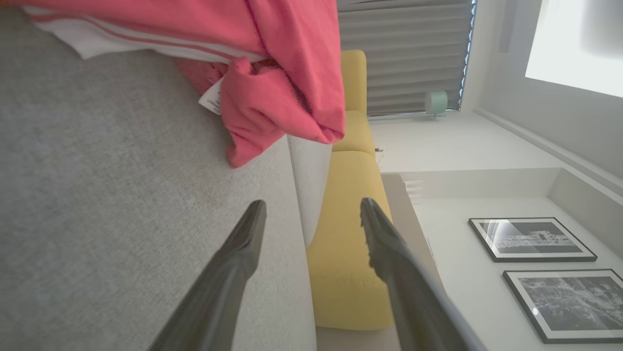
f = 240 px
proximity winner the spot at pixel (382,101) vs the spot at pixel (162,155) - The spot at pixel (162,155)
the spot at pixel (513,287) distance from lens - 127 centimeters
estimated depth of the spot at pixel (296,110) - 16 centimeters
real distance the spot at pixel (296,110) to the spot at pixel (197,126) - 7 centimeters
